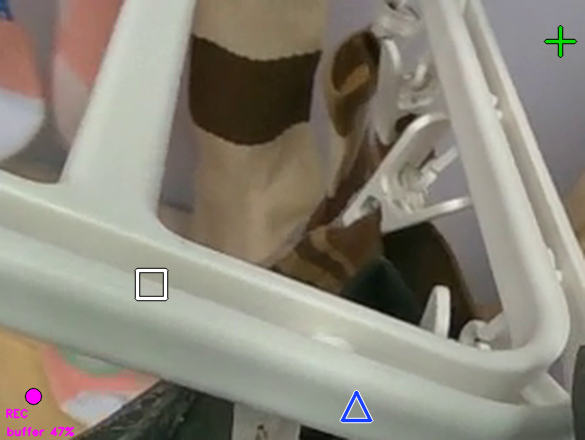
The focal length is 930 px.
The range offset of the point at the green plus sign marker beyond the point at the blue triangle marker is 43.3 cm.
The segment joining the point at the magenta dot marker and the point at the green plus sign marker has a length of 41.2 cm.
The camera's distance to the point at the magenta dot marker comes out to 64.0 cm.
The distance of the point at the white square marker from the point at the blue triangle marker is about 3.2 cm.
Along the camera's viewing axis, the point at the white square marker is 12.1 cm out.
